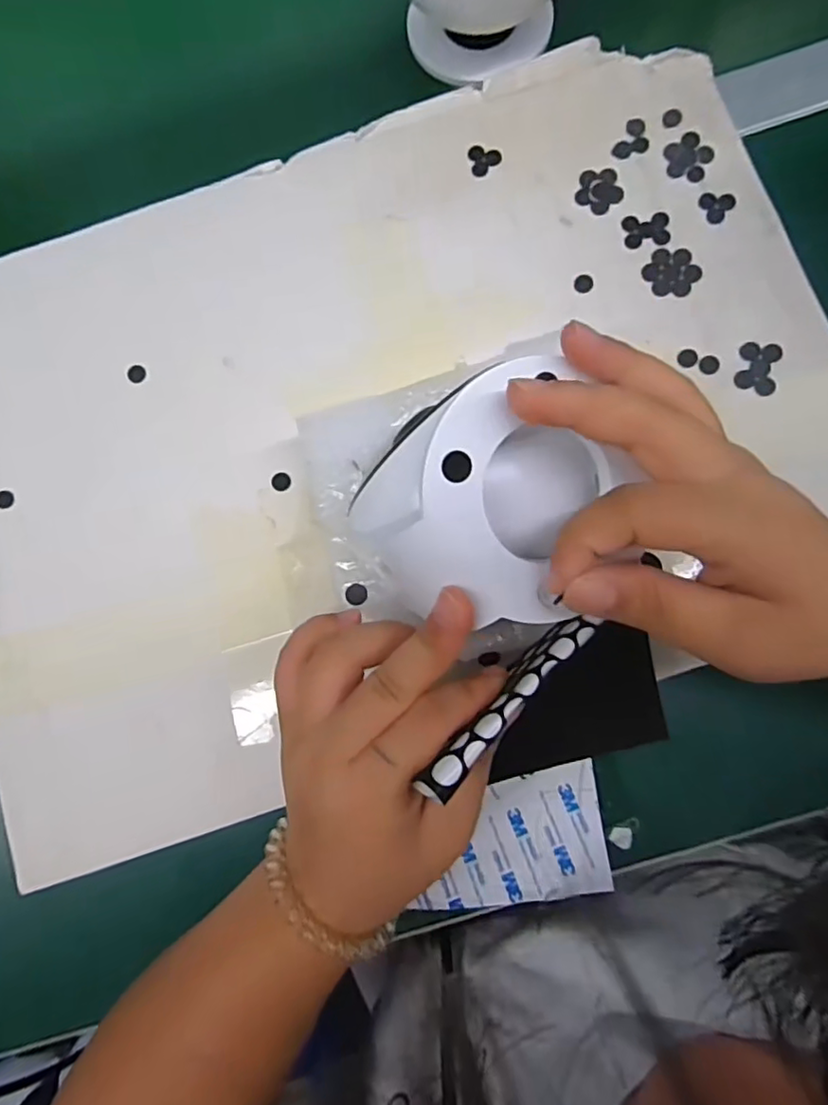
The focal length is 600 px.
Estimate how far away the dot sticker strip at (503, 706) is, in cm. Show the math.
Opposite edges: (583, 617), (424, 797)
Real span ~ 8.1 cm
Span in pixels = sqrt((583 - 424)**2 + (797 - 617)**2) = 240 px
Distance = focal length * real span / span in pixels = 600 * 8.1 / 240 = 20.2 cm
